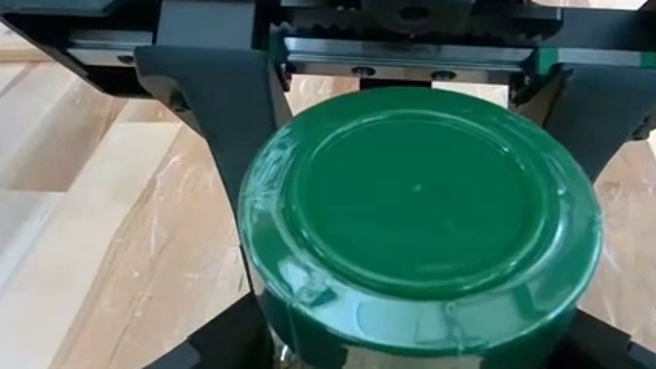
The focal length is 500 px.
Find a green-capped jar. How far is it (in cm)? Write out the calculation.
Location: (422, 236)
Opposite edges: (251, 165), (571, 316)
Size in the image = √((571 - 251)² + (316 - 165)²) = 354 px
Real size ≈ 4.6 cm
Distance = focal length × real size / size in the image = 500 × 4.6 / 354 = 6.5 cm
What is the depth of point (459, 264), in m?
0.061
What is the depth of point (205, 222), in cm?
21.7
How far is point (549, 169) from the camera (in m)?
0.070
